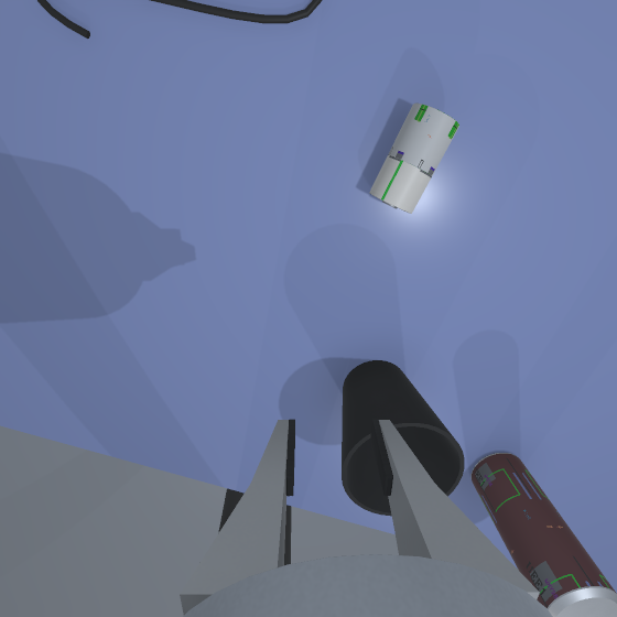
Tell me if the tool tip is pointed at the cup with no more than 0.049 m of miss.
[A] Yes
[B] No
B
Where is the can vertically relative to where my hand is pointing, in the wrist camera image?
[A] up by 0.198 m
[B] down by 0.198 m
B
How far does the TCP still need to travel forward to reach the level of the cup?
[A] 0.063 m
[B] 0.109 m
B
